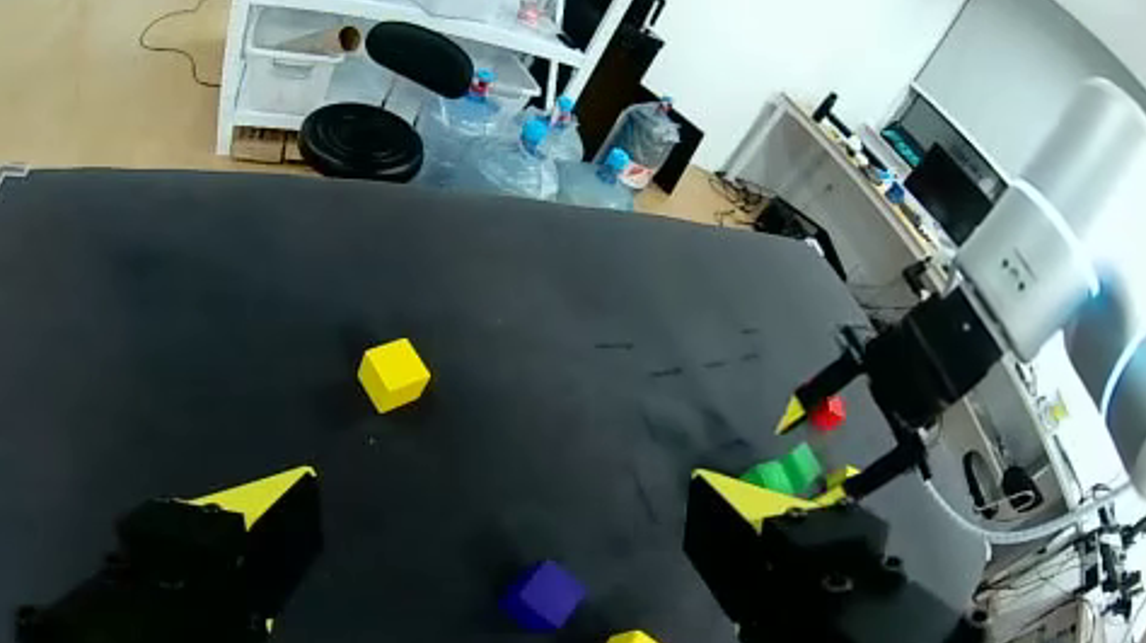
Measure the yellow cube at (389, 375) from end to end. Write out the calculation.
Real size ~ 3.9 cm
Endpoints: (364, 388), (420, 360)
Size in pixels = sqrt((420 - 364)**2 + (388 - 360)**2) = 63 px
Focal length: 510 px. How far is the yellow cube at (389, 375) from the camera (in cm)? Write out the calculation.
Distance from the camera = focal length * real size / size in pixels = 510 * 3.9 / 63 = 31.6 cm
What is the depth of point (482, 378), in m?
0.351
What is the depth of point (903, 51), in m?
2.070
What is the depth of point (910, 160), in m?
2.173
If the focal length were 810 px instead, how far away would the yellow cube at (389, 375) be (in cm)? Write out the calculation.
Distance from the camera = focal length * real size / size in pixels = 810 * 3.9 / 63 = 50.1 cm
